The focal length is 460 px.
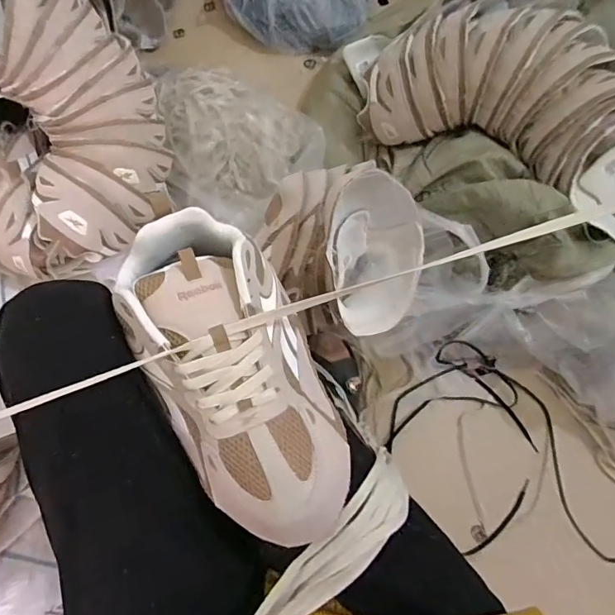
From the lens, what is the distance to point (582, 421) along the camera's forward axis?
77.3 cm

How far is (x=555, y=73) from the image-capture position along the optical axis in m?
0.639

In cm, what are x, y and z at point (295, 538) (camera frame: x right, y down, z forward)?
(-1.2, 15.5, 31.5)

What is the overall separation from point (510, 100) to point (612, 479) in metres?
0.575

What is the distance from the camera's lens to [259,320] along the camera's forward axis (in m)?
0.340

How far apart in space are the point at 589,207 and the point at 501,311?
0.633 ft

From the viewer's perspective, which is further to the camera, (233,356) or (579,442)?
(579,442)

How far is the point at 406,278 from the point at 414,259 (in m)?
0.032

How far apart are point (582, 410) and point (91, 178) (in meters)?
0.784

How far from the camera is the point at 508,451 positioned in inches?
29.66

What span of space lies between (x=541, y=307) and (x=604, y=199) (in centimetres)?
17.0

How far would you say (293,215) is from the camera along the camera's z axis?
60.0cm

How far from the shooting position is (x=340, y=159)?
734 mm

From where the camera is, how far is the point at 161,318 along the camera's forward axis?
312mm

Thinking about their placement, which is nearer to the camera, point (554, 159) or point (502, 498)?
point (554, 159)

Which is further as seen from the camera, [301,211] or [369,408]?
[369,408]

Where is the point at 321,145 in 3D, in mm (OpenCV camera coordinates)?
(14, -260, 743)

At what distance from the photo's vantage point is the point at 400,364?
0.749m

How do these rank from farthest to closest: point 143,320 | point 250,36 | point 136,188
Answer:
1. point 250,36
2. point 136,188
3. point 143,320

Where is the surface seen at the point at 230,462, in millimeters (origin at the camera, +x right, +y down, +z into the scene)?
(-57, 107, 316)

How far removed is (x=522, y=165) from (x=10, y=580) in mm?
866

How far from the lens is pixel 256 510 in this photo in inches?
12.32

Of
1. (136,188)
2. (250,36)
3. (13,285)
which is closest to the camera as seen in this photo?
(136,188)
